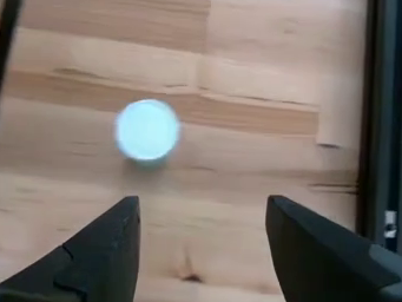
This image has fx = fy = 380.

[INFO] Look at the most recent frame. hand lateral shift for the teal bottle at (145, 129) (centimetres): 2.3 left
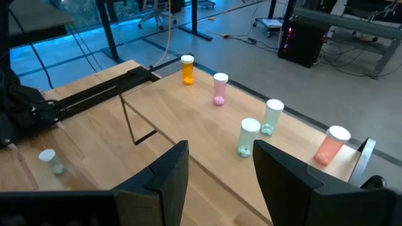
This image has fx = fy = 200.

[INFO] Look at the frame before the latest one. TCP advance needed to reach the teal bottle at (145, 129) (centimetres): 6.0
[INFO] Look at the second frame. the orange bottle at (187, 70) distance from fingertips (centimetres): 35.0
